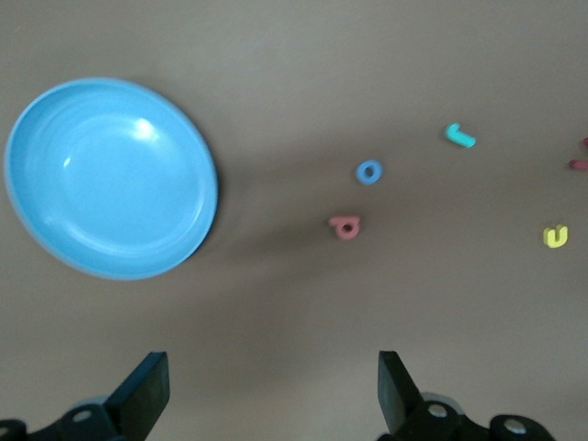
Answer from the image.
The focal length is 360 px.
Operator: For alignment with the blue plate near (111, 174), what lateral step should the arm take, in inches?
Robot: 7.0 in left
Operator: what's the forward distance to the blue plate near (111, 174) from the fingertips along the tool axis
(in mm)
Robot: 203 mm
